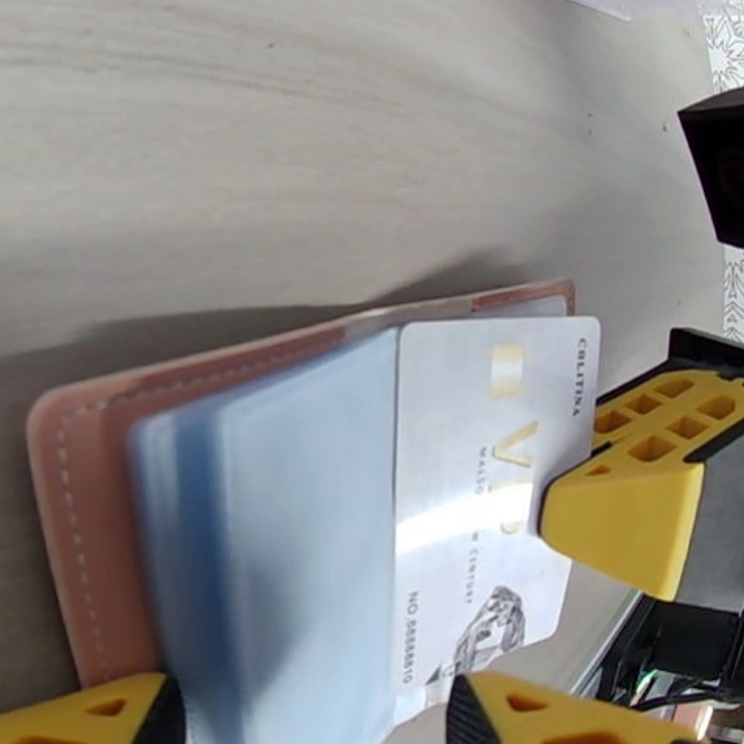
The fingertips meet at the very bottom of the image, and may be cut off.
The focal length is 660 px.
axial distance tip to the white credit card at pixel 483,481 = 5.0 cm
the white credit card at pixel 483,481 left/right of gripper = right
